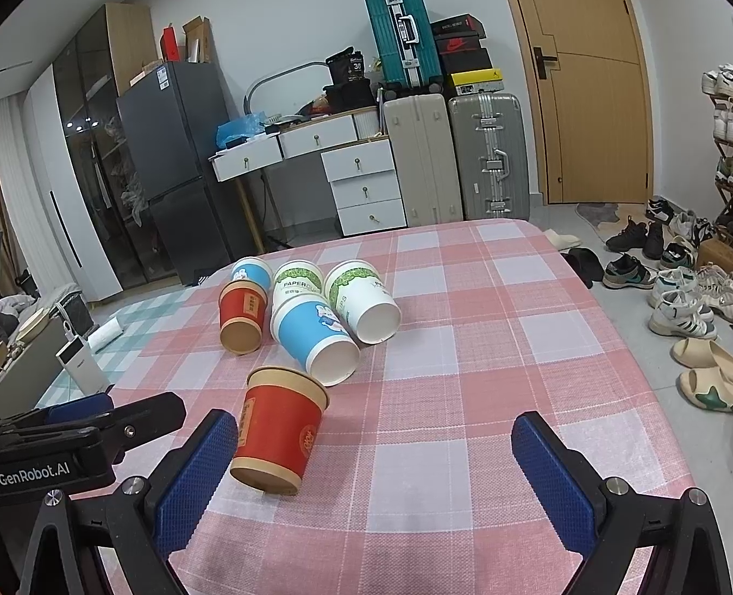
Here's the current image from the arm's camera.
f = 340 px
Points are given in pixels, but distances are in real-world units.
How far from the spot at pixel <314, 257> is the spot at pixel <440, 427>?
46.3 cm

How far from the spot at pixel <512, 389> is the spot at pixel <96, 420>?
29.3 cm

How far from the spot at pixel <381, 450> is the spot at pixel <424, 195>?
154.3 cm

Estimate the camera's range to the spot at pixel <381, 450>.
24.5 cm

